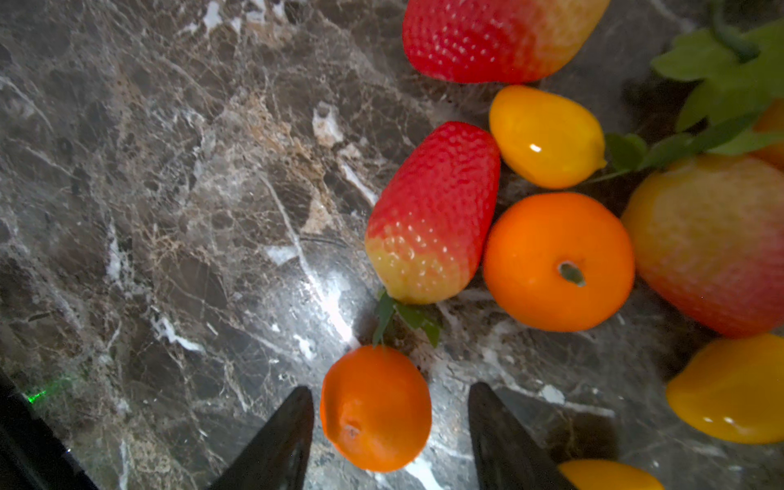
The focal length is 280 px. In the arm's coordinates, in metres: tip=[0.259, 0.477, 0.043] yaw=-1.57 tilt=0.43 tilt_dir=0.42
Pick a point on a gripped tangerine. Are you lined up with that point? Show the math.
Gripped tangerine: pixel (377, 410)
Where the gripper would land: (388, 399)
Error right in the picture ≈ -0.003 m
Error up in the picture ≈ -0.003 m
Picture right, in the arm's axes = (cos(yaw), sin(yaw)) = (cos(-1.57), sin(-1.57)) = (0.001, -1.000)
Picture up, in the arm's axes = (-sin(yaw), cos(yaw)) = (1.000, 0.001)
Move = error right × picture right + error up × picture up = -0.003 × (0.001, -1.000) + (-0.003) × (1.000, 0.001) = (-0.003, 0.003) m
Target = tip + move = (0.259, 0.477) + (-0.003, 0.003) = (0.256, 0.480) m
Distance to move = √((-0.003)² + 0.003²) = 0.004 m
Lined up (within 0.02 m)? 0.004 < 0.02, so yes
